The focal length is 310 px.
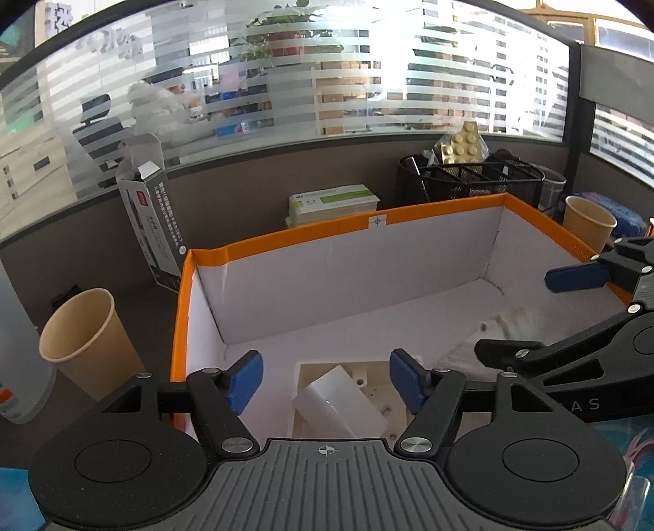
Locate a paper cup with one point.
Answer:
(82,339)

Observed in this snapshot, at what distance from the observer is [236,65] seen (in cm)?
24.5

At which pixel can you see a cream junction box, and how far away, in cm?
(368,374), 19.6 cm

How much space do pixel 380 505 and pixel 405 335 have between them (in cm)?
22.0

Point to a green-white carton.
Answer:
[331,202]

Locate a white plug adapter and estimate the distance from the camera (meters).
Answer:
[339, 402], 0.162 meters

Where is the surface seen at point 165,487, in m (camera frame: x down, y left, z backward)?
(0.039, 0.031, -0.042)

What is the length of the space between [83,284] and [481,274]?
1.633ft

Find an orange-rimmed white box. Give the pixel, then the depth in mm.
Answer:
(409, 217), 229 mm

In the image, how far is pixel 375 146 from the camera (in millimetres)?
334

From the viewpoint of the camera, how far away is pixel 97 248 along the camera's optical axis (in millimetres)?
300

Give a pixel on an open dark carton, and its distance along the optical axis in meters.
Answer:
(151, 229), 0.263 meters

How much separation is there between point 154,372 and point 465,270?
0.315 metres

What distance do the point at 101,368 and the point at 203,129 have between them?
0.251 m

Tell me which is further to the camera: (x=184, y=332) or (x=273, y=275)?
(x=273, y=275)

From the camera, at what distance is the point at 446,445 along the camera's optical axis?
0.211 ft

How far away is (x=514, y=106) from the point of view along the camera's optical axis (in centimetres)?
34.3

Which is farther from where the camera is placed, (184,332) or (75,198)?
(75,198)

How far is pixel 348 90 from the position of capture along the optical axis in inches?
11.49

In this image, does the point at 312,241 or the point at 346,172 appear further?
the point at 346,172

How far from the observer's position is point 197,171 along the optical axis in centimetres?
29.6

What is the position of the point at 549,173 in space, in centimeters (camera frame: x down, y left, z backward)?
(-17.9, -36.4, -38.2)

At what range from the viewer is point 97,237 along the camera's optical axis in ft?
0.955
